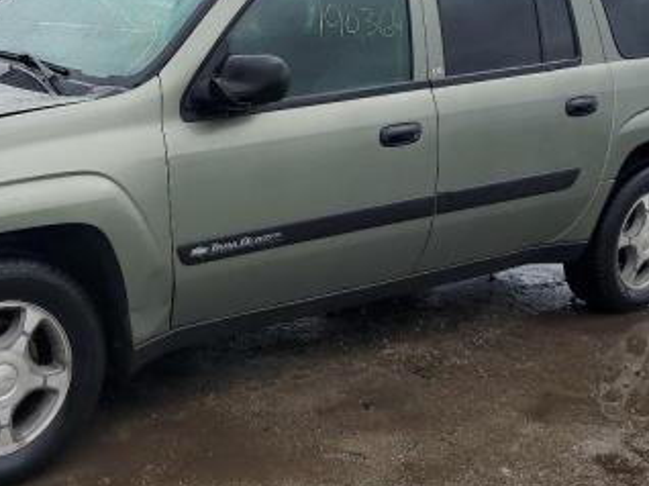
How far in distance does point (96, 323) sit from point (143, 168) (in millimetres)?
525

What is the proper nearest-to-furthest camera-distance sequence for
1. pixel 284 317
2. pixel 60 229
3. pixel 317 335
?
pixel 60 229 → pixel 284 317 → pixel 317 335

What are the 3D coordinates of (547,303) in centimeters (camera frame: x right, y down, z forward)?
(111, 30, 592)

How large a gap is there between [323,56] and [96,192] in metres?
1.12

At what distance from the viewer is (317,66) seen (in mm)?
4186

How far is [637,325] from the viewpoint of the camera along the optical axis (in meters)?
5.67

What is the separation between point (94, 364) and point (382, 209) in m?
1.29

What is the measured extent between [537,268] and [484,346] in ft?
4.64

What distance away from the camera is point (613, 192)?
5471 millimetres

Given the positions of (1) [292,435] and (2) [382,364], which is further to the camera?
(2) [382,364]

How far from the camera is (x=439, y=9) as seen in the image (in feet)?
15.0

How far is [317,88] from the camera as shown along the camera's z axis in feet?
13.7

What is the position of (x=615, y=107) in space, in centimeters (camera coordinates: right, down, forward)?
(128, -60, 521)

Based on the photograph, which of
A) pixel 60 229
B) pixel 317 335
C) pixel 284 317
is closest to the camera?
pixel 60 229

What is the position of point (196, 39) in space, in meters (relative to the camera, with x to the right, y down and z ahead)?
(-0.43, -0.69, 3.85)

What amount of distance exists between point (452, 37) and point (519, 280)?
6.67 ft

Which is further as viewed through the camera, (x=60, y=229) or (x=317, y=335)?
(x=317, y=335)

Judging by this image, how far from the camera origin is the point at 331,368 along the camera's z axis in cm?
481

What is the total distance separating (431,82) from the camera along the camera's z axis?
4.51 m

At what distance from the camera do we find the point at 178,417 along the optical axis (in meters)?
4.23

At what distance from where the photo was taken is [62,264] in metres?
3.66

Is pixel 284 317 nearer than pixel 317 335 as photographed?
Yes

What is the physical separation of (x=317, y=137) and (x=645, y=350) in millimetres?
2113
